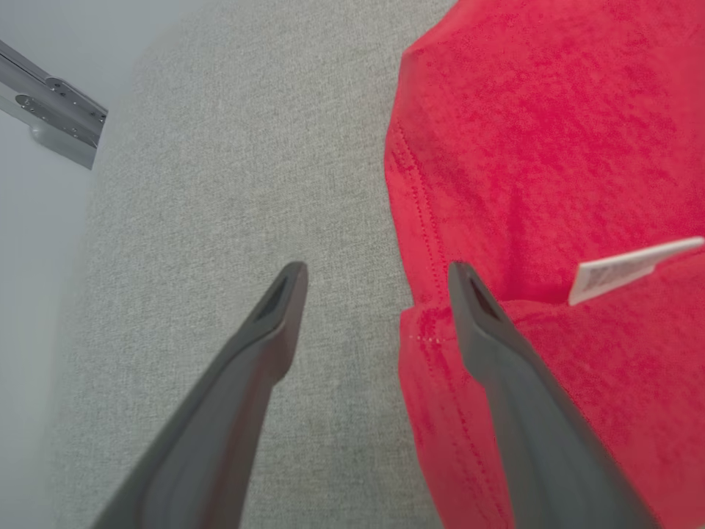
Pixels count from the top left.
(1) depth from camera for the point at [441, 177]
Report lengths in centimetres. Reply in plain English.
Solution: The point at [441, 177] sits about 15.0 centimeters away.
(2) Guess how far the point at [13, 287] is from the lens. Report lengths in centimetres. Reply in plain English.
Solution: Roughly 49.4 centimeters from the viewpoint.
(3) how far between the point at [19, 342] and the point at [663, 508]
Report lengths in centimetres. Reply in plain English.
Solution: It's about 65.9 centimeters.
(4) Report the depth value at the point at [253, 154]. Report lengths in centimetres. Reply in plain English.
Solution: It's 20.5 centimeters away.
